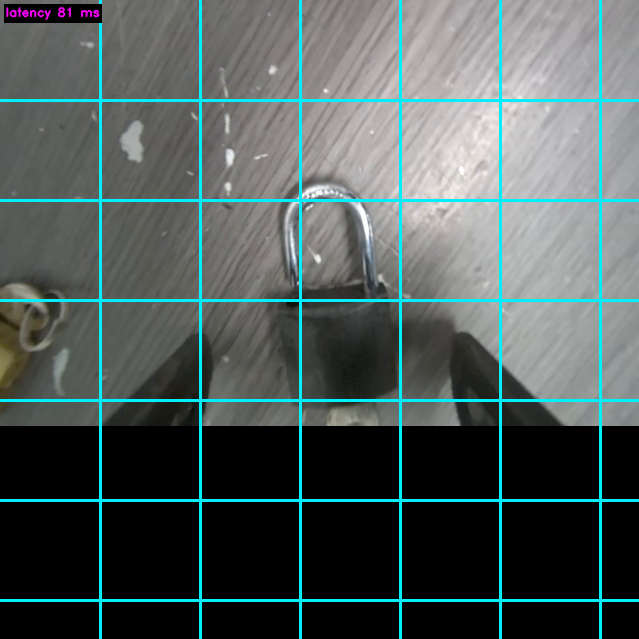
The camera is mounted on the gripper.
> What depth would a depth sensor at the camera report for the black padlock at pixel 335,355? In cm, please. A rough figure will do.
Around 8 cm
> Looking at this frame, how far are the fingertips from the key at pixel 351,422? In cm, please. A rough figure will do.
Around 3 cm
